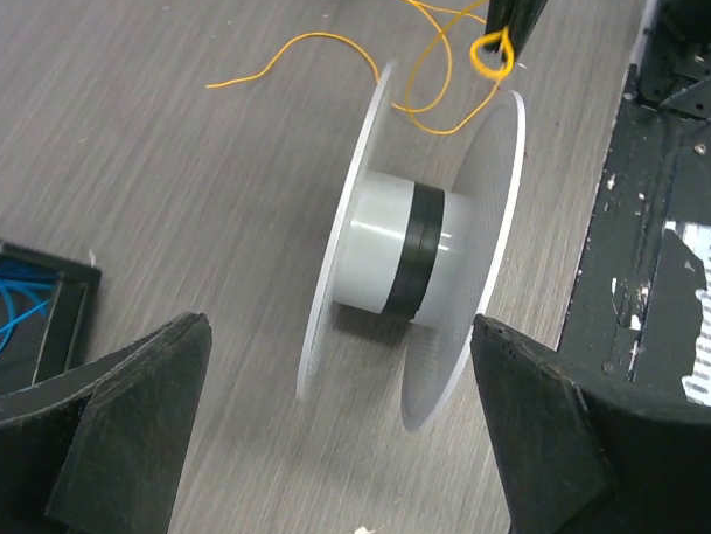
Prompt: I'm trying to tell which is farther from the camera, the spot at (311, 30) or the spot at (144, 508).
Response: The spot at (311, 30).

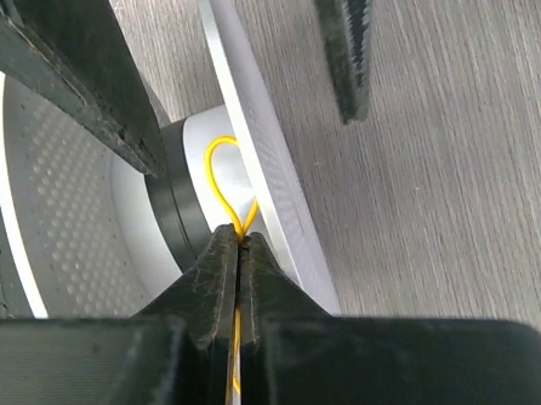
Prompt: I'm trying to tell which is farther from the camera, the spot at (195, 43) or the spot at (208, 186).
Response: The spot at (195, 43).

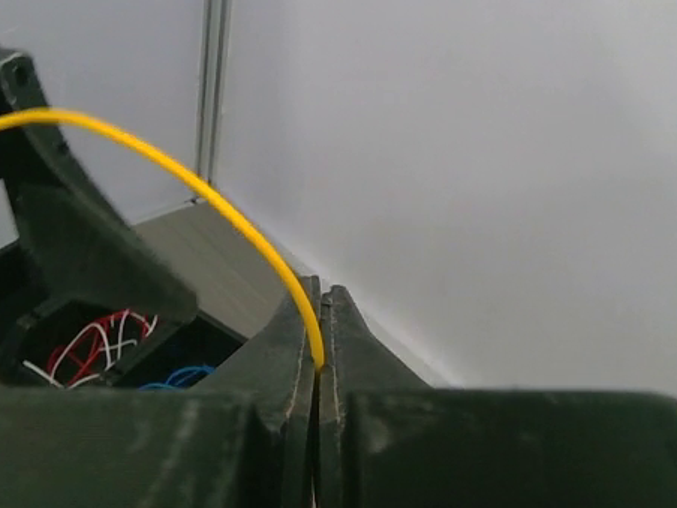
Prompt: I'm trying to tell which is farther from the camera, the spot at (483, 285) or the spot at (507, 68).
Response: The spot at (483, 285).

